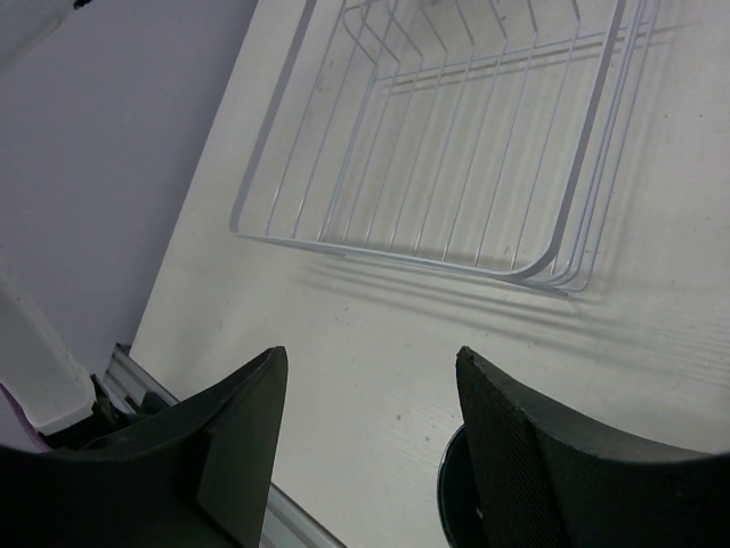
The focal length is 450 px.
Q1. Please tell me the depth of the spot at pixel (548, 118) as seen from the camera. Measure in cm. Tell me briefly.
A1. In camera coordinates, the spot at pixel (548, 118) has a depth of 35.3 cm.

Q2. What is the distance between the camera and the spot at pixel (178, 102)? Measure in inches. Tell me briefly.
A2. The distance from the camera to the spot at pixel (178, 102) is 31.5 in.

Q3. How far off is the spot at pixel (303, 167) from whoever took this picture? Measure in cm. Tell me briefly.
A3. The spot at pixel (303, 167) lies at roughly 56.3 cm from the camera.

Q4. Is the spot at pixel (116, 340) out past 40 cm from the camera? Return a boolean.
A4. true

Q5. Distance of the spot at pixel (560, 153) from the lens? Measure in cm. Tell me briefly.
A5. In this image, the depth of the spot at pixel (560, 153) is roughly 33.8 cm.

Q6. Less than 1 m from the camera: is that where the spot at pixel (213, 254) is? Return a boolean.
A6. true

